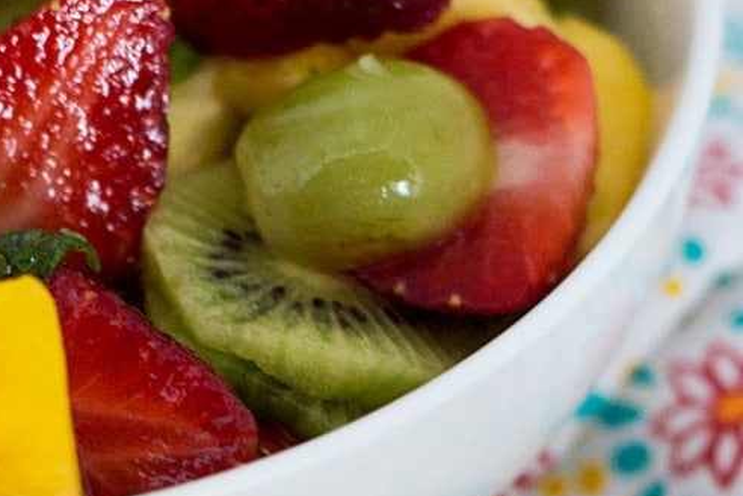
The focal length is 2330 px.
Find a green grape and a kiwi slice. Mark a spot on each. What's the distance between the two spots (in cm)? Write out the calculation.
Green grape: pixel (364, 164), depth ≈ 24.3 cm
Kiwi slice: pixel (281, 304), depth ≈ 24.5 cm
Gap across the image ≈ 1.7 cm
Depth gap = 24.5 − 24.3 = 0.2 cm
Total distance = √(gap across the image² + depth gap²) = √(1.7² + 0.2²) = 1.7 cm
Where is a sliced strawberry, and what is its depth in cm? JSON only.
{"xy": [132, 390], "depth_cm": 22.6}
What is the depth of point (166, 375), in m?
0.226
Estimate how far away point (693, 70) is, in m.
0.264
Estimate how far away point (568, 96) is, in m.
0.254
